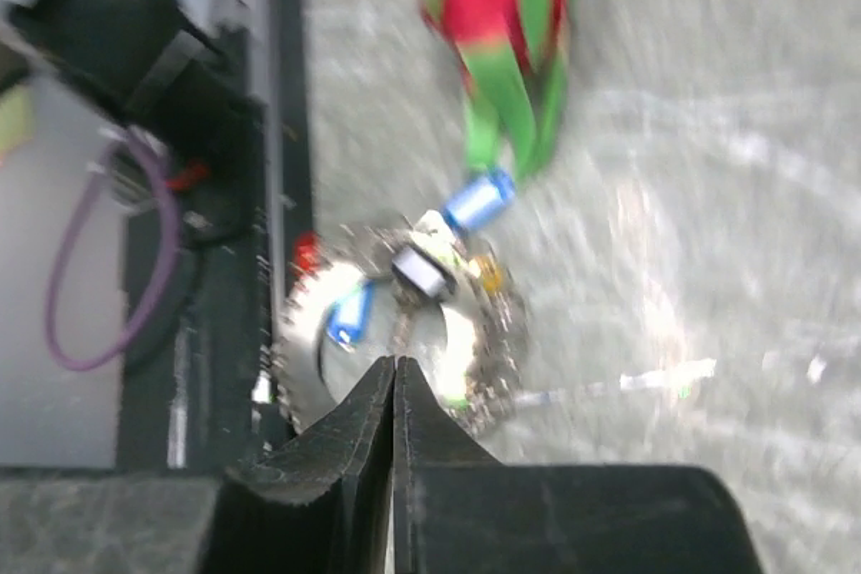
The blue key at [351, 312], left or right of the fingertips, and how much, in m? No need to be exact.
0.03 meters left

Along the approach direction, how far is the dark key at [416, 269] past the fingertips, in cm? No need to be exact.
15 centimeters

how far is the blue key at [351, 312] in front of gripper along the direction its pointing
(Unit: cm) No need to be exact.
14 centimeters

